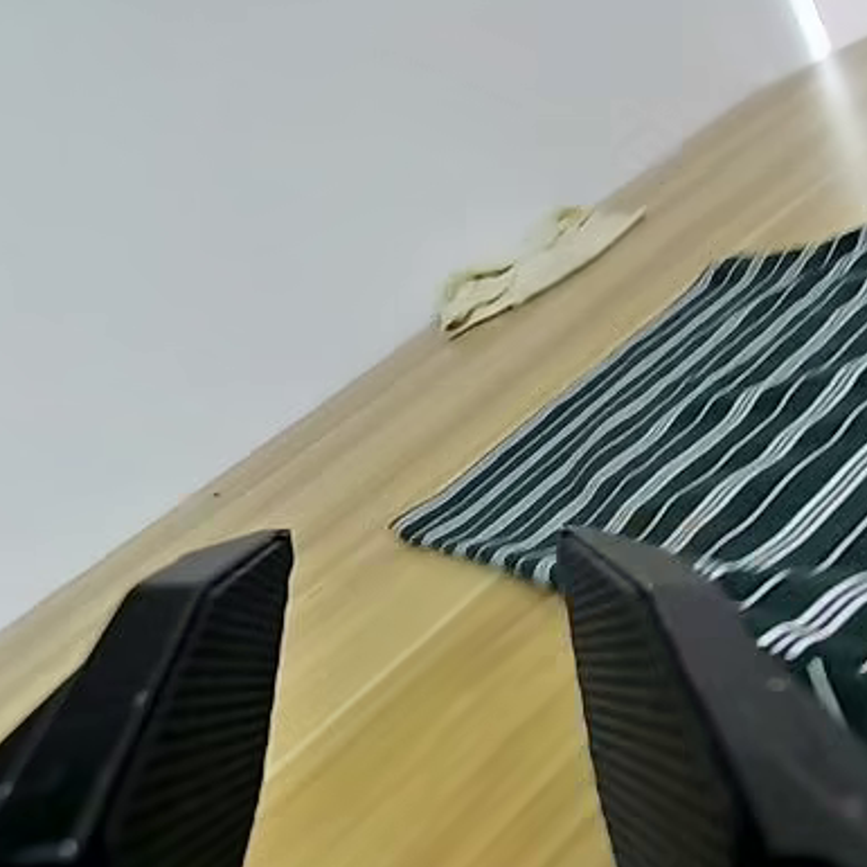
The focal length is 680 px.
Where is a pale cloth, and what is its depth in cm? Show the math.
Location: (577, 235)
Edges: (439, 320), (611, 212)
Span in pixels = √((611 − 439)² + (320 − 212)²) = 203 px
Real span ≈ 19.8 cm
Distance = focal length × real span / span in pixels = 680 × 19.8 / 203 = 66.3 cm
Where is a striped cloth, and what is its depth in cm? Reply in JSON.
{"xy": [861, 426], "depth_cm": 23.6}
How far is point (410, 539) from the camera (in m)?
0.347
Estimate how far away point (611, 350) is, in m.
0.426
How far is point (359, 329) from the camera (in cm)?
70.8
